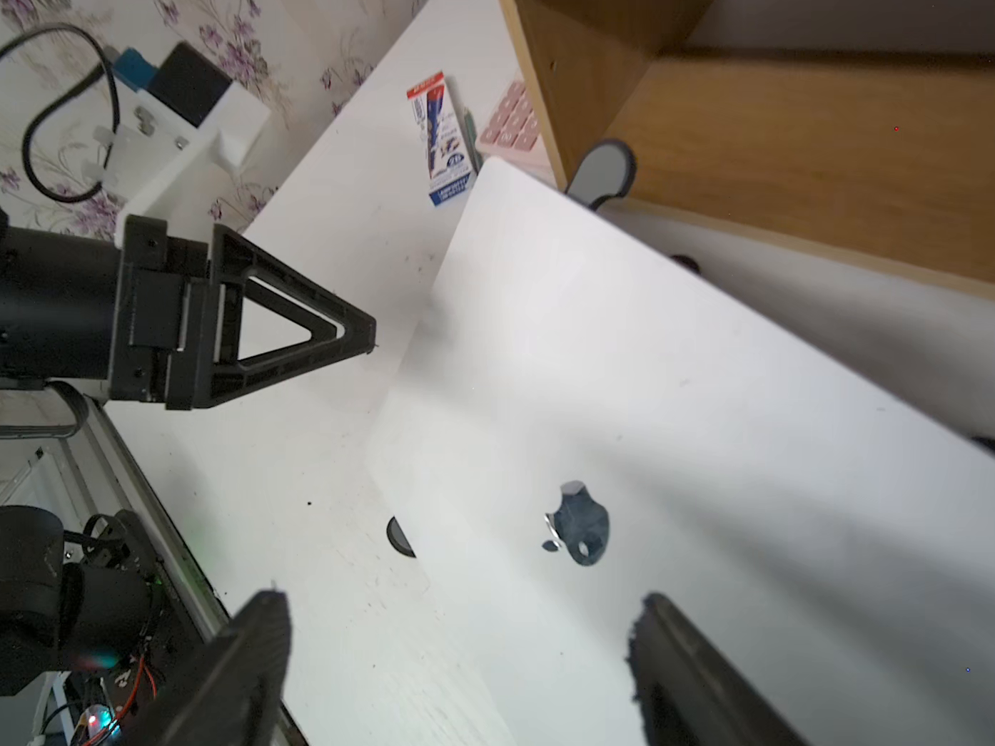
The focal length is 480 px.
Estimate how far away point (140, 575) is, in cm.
37.9
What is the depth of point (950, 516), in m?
0.131
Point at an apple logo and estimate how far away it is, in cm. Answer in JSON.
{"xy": [581, 527], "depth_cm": 21.3}
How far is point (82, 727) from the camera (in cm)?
33.5
